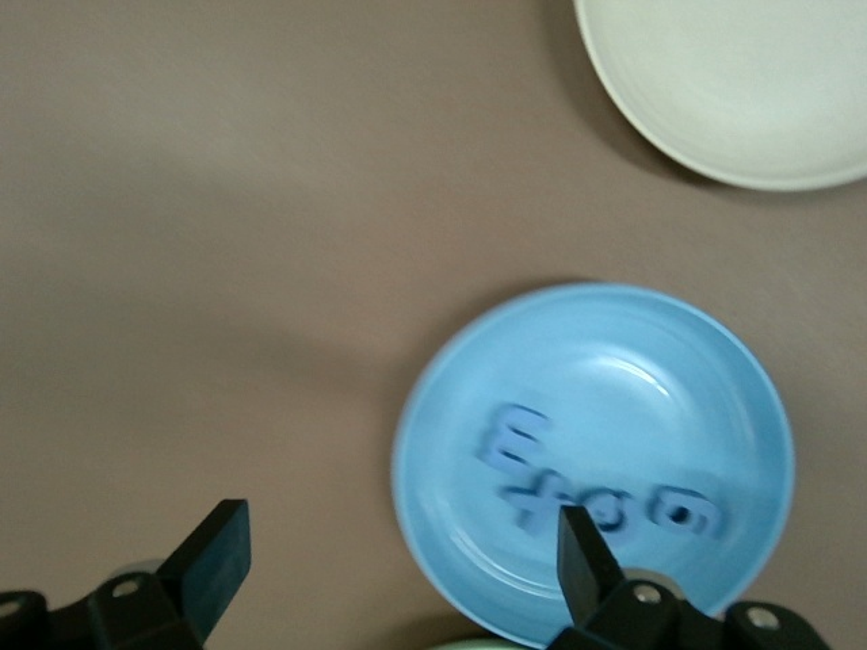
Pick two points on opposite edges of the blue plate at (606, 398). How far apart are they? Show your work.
Real size ≈ 19.7 cm
Opposite edges: (394, 497), (786, 420)
Size in pixels = √((786 − 394)² + (497 − 420)²) = 399 px
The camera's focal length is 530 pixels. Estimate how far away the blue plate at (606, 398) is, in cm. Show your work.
Depth = focal length × real size ÷ size in pixels = 530 × 19.7 ÷ 399 = 26.2 cm
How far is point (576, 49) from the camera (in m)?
0.258
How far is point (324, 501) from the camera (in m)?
0.301
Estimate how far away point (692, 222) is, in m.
0.267
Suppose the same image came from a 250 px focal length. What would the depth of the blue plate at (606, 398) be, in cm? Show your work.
Depth = focal length × real size ÷ size in pixels = 250 × 19.7 ÷ 399 = 12.3 cm
